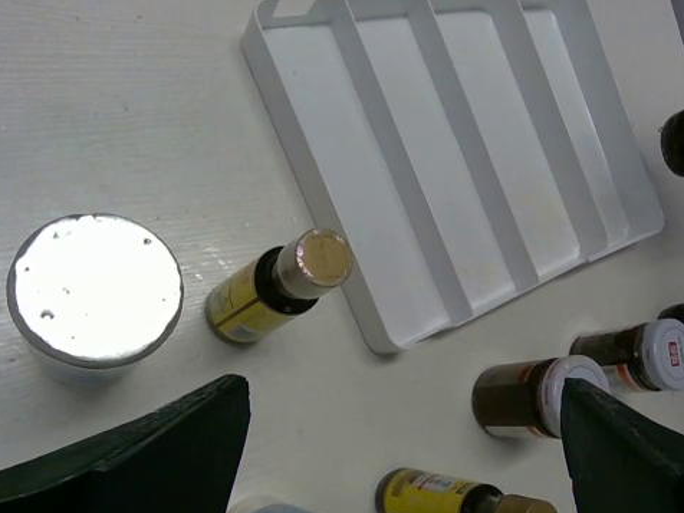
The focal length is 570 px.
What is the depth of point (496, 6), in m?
0.533
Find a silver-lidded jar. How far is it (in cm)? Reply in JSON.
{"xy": [95, 283], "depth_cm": 20.6}
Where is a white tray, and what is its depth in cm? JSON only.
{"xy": [453, 127], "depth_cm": 49.7}
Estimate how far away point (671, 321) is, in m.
0.478
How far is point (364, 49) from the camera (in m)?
0.431
